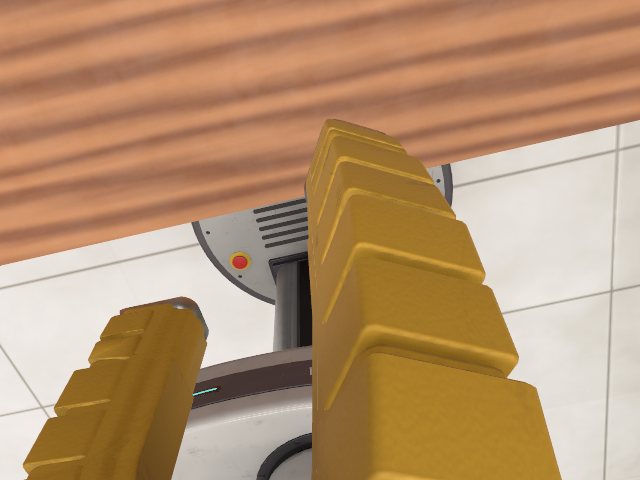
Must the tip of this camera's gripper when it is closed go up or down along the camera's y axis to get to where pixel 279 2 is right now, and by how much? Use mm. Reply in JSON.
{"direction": "up", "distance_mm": 226}

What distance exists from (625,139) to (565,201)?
0.206 meters

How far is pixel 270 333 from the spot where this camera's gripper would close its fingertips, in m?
1.559

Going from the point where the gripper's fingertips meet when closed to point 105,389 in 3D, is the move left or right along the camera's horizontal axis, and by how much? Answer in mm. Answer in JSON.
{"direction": "left", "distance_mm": 40}

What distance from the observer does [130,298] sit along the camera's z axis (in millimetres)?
1588

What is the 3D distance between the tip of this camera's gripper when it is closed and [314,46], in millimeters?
419

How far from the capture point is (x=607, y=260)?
1.583 m

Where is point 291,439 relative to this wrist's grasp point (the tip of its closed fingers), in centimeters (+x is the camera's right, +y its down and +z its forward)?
(-2.1, 16.5, 36.4)

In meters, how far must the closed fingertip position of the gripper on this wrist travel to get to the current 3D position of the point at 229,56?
0.424

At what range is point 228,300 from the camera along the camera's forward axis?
5.262 feet

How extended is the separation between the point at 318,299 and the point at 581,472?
234.9 centimetres

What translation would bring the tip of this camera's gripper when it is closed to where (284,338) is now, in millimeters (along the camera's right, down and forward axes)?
(-60, 164, 876)

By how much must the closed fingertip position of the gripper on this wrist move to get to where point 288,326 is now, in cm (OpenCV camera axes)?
(-5.4, 14.6, 90.3)

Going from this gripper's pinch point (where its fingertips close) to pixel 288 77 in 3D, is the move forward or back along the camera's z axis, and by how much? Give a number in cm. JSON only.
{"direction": "forward", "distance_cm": 38.5}

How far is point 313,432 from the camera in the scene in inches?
2.72

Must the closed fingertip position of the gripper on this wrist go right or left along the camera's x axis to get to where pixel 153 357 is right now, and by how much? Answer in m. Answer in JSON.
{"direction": "left", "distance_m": 0.032}

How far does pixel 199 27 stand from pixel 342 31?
5.08 inches

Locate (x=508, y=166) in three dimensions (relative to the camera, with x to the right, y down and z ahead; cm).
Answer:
(48.4, -18.9, 142.7)

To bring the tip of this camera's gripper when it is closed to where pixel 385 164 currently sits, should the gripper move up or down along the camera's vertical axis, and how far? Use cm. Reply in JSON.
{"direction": "up", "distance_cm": 2.8}

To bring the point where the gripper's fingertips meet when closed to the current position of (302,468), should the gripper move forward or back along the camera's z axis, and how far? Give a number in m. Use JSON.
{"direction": "forward", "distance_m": 0.344}
